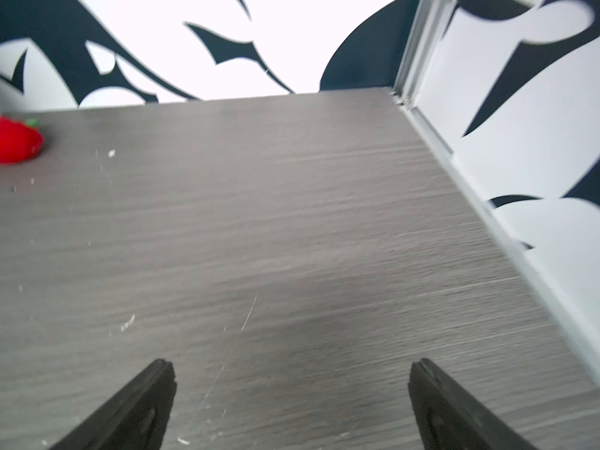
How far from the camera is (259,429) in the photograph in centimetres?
15.7

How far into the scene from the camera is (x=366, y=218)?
0.857ft

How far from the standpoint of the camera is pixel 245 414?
162 millimetres

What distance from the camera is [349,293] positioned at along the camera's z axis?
0.692 feet

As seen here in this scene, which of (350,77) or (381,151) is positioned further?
(350,77)

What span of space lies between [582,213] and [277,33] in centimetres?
41.5

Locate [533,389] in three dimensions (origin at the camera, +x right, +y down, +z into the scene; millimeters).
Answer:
(162, 106, 174)

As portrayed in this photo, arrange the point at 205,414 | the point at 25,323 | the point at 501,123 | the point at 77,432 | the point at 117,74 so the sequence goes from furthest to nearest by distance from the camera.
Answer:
the point at 117,74
the point at 501,123
the point at 25,323
the point at 205,414
the point at 77,432

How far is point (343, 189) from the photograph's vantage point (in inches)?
11.27

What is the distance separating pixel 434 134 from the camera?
1.355 feet

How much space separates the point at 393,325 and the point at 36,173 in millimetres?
412

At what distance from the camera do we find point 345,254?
23.4 cm

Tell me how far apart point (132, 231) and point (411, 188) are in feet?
0.98

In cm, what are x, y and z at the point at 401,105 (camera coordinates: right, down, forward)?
(16.4, -18.0, 41.0)

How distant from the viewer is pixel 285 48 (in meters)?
0.39

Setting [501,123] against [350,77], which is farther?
[350,77]

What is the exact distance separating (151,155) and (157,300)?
19.1 cm

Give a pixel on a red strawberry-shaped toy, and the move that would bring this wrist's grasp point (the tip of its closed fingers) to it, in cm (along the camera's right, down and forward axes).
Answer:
[1, 137], offset (-33.1, -14.1, 18.4)
